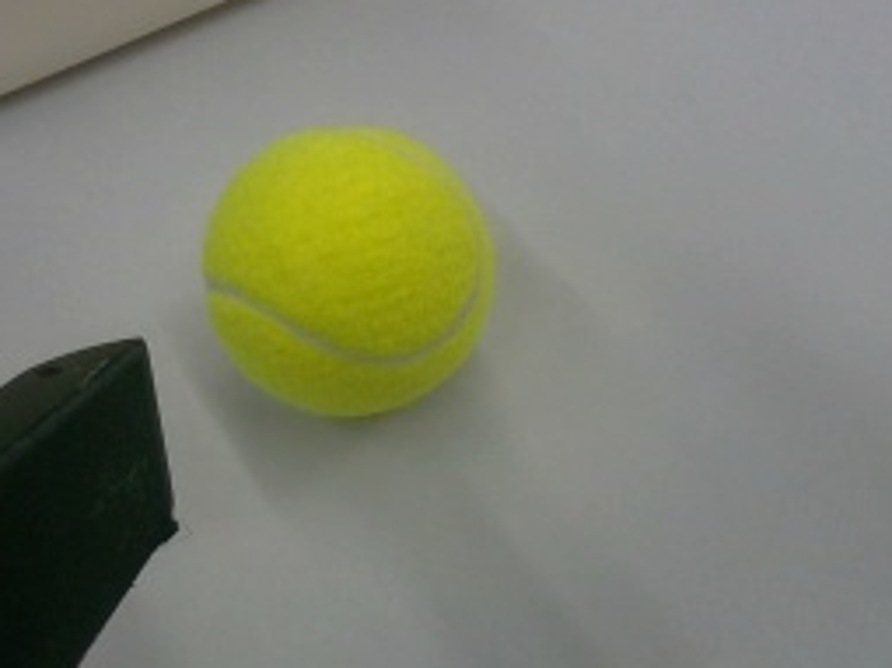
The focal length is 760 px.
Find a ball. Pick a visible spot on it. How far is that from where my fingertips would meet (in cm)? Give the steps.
Where the fingertips would meet: pixel (545, 421), depth ≈ 11.2 cm
Ball: pixel (348, 271), depth ≈ 15.2 cm
Forward = object depth - fingertip depth = 15.2 - 11.2 = 4.0 cm
Right of the fingertips ≈ -3.6 cm
Down from the fingertips ≈ -2.8 cm
Total distance = √(forward² + right² + down²) = √(4.0² + (-3.6)² + (-2.8)²) = 6.1 cm
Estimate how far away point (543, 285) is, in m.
0.22
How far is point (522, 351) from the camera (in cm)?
21.2
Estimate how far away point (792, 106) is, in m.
0.27
